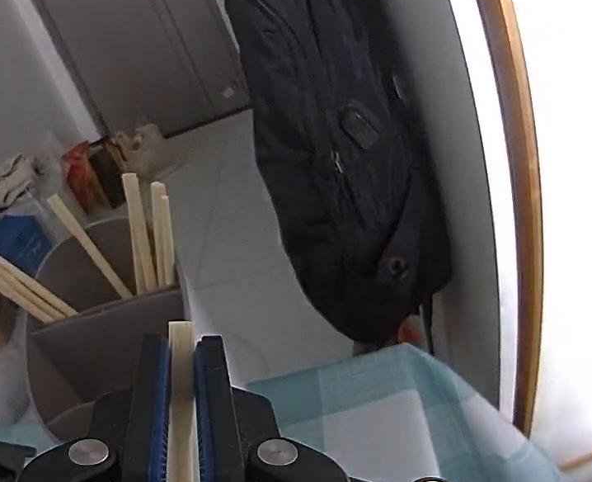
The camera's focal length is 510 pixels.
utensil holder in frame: Y
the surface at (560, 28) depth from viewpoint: 254 mm
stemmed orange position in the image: not in frame
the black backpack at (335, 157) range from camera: 434 mm
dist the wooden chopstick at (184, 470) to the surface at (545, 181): 291 mm
